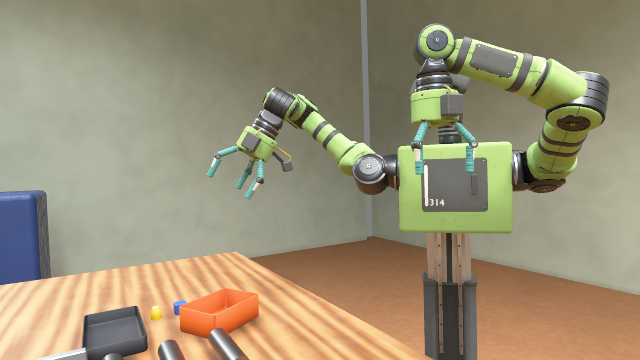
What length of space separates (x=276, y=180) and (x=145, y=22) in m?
2.574

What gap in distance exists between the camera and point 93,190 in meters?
4.329

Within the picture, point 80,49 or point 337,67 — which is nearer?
point 80,49

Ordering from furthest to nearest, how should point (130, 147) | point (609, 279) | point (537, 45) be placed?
1. point (130, 147)
2. point (537, 45)
3. point (609, 279)

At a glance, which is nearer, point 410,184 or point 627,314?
point 410,184

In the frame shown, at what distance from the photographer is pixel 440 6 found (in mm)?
5165

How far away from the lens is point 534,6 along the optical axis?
408.4 centimetres

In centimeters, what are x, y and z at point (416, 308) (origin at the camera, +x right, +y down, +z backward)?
(82.5, 109.8, -324.9)

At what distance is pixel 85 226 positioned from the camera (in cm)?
429.3

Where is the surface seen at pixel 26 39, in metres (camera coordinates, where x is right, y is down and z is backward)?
(-3.089, -1.479, -4.001)

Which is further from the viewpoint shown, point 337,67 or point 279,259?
point 337,67

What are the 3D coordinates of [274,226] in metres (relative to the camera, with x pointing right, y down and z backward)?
(-0.656, 0.670, -5.481)

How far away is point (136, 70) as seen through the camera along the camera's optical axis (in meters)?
4.538

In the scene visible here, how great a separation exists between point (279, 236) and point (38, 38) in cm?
366.2

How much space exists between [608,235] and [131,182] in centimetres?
507.7

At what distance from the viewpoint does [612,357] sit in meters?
2.352

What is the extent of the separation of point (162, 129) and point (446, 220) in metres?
4.426

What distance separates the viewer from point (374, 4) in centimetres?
634.1

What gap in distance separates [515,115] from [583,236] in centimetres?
145.9

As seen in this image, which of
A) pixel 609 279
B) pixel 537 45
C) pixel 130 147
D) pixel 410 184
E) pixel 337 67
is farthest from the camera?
pixel 337 67

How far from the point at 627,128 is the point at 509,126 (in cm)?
113.7

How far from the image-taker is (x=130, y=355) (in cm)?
79.5

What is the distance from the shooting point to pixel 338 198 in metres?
6.040
